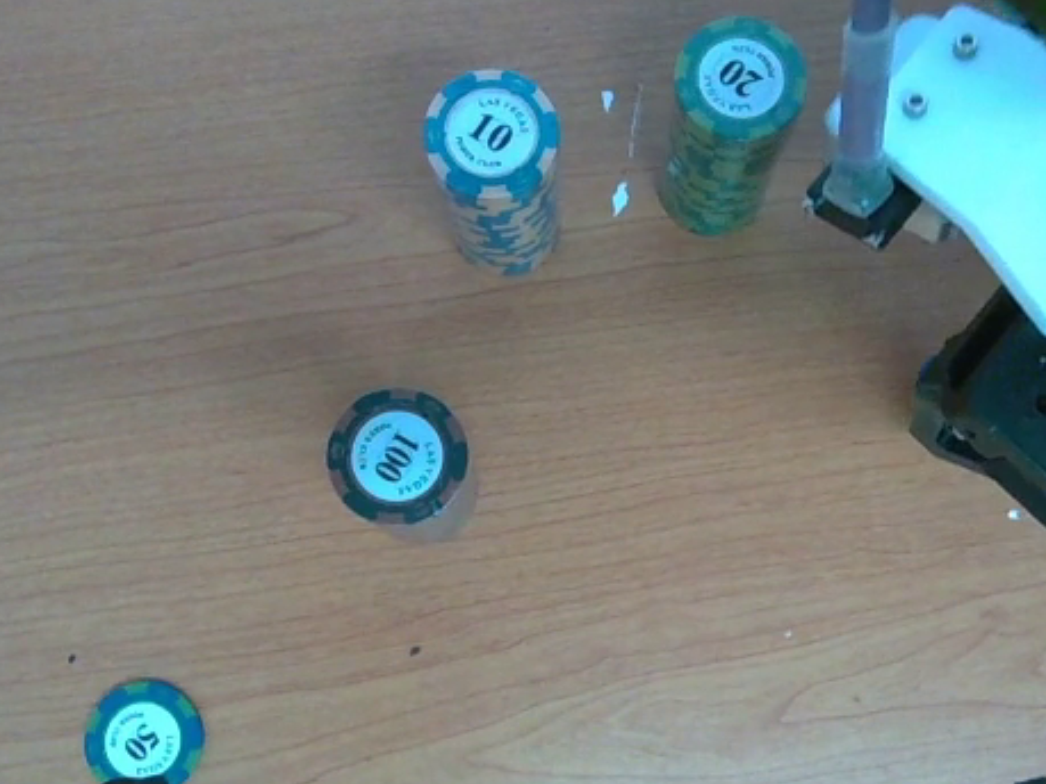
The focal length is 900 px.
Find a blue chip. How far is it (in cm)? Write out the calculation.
Pixel: (144, 730)
Edges: (88, 726), (203, 737)
Span in the image = √((203 - 88)² + (737 - 726)²) = 116 px
True span ≈ 3.9 cm
Depth = focal length · true span / span in the image = 900 · 3.9 / 116 = 30.3 cm
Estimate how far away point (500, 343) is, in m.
0.32
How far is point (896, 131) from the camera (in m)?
0.20
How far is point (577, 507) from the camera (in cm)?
31.8
